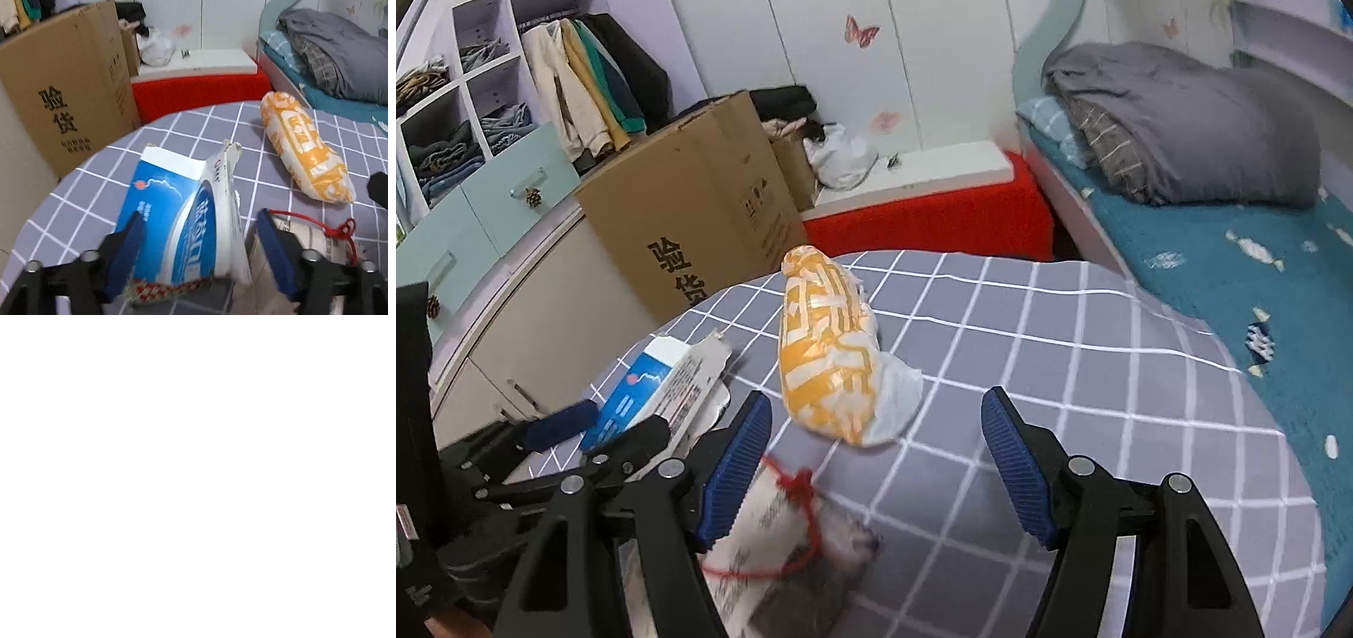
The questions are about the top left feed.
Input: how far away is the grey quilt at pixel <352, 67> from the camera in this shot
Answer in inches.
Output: 25.8 in.
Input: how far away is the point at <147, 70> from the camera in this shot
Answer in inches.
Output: 40.8 in.
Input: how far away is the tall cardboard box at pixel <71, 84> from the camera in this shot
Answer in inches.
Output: 23.8 in.
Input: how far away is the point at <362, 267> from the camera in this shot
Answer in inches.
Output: 2.1 in.
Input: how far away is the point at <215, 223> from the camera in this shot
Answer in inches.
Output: 4.5 in.
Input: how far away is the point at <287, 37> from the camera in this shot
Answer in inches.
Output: 39.6 in.
